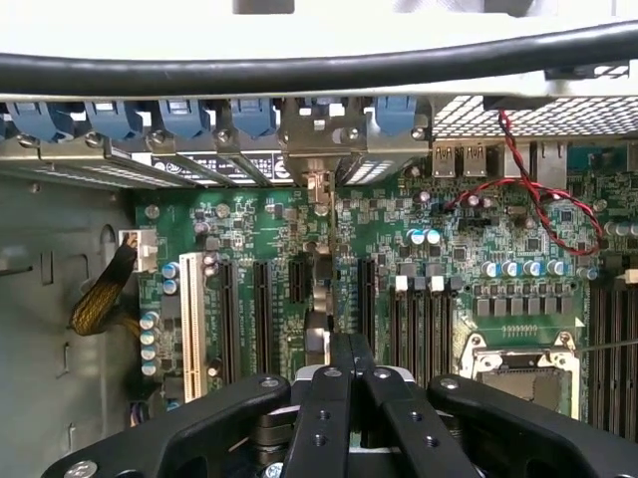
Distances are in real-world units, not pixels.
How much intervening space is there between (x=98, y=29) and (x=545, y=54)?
0.299 feet

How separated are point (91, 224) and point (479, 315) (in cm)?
22.2

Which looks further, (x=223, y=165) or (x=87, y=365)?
(x=87, y=365)

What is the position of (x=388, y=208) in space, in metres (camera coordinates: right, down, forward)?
(0.042, -0.021, 0.236)

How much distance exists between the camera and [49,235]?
16.8cm

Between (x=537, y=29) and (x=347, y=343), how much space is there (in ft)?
0.361

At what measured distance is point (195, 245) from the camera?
9.25 inches

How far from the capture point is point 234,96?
0.083 m

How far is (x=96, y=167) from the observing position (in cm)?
13.9

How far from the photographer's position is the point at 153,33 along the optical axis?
0.079 metres

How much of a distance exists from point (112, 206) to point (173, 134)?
0.407 ft

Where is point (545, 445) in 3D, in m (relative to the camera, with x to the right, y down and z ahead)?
(0.049, 0.043, 0.083)

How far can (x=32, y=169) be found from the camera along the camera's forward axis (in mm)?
136

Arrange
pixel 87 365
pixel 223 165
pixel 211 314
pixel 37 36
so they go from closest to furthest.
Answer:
pixel 37 36, pixel 223 165, pixel 87 365, pixel 211 314

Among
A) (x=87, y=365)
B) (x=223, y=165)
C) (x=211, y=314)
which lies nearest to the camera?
(x=223, y=165)

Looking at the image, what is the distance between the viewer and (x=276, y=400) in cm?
10.2

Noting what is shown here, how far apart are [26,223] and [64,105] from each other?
0.226ft

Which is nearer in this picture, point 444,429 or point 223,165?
point 444,429

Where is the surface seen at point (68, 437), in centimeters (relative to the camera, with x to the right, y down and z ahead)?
(-11.5, 8.9, 17.8)

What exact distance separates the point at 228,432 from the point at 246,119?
0.083 metres

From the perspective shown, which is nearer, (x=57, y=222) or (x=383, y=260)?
(x=57, y=222)

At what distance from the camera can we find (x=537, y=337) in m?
0.240

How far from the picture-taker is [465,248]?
0.778 feet
